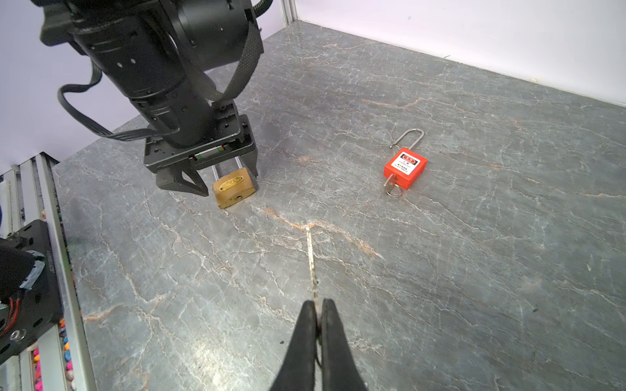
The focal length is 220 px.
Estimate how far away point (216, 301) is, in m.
0.256
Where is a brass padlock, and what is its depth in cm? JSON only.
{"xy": [233, 188], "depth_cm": 32.5}
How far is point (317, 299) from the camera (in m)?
0.236
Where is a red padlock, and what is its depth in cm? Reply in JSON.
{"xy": [405, 167], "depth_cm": 29.4}
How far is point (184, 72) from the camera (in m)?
0.189
